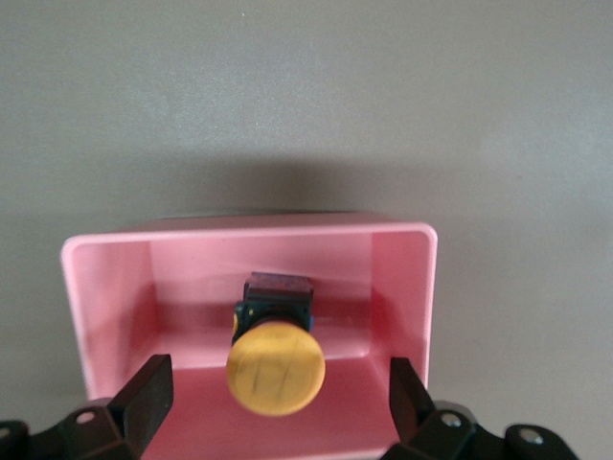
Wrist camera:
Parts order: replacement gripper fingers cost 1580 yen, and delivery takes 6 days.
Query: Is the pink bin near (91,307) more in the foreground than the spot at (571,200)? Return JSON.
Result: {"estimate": true}
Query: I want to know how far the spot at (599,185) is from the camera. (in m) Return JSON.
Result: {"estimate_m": 0.226}
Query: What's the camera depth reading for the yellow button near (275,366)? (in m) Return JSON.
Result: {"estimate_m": 0.141}
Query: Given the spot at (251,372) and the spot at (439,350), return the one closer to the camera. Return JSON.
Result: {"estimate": "spot at (251,372)"}
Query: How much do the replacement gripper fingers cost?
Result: 1580 yen
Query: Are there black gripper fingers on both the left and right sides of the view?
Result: Yes, one on each side.
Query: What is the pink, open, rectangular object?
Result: A plastic bin.
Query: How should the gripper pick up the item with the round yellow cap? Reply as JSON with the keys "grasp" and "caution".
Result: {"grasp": "close the fingers on opposite sides of the yellow cap", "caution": "avoid hitting the walls around it while reaching in and lifting out"}
